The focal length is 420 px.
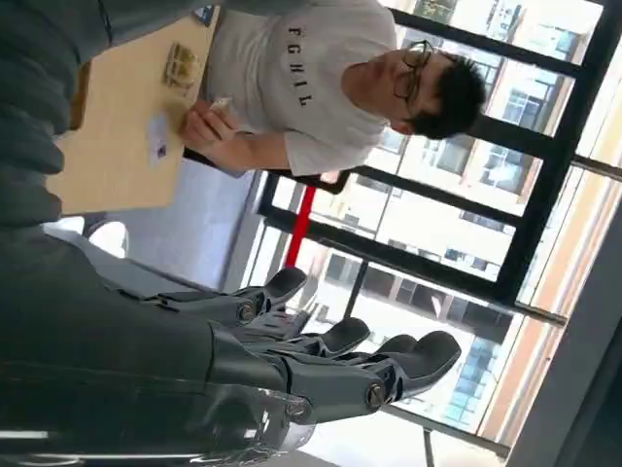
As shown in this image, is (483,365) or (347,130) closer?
(347,130)

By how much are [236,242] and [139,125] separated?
314.6 cm

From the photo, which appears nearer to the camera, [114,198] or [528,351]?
[114,198]

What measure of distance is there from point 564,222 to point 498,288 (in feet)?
2.824

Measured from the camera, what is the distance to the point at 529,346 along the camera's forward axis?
3731mm

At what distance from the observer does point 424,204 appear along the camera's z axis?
367.5 cm

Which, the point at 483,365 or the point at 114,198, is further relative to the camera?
the point at 483,365

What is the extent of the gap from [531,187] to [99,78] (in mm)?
3583

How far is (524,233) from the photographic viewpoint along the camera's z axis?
3.476m

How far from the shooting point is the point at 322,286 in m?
4.083

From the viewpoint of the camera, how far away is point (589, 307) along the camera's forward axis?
300.1cm

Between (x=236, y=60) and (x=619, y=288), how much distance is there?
321.9 cm

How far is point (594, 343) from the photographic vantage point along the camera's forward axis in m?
3.005

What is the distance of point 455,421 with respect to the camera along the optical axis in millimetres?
3931

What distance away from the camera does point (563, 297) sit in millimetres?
3690

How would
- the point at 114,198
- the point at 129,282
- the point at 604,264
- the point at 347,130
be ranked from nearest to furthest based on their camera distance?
the point at 114,198 < the point at 347,130 < the point at 129,282 < the point at 604,264

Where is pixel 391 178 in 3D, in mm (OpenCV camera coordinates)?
(716, -487, 3690)

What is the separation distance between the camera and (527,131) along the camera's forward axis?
132.62 inches

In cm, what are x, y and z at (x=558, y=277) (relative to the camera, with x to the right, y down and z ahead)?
(228.0, 40.8, 367.8)

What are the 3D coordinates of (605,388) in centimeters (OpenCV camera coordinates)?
(221.6, 116.7, 294.9)

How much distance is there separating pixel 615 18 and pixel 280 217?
125.56 inches

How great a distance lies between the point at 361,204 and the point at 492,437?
8.462 ft

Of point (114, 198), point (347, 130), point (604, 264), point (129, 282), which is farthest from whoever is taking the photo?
point (604, 264)
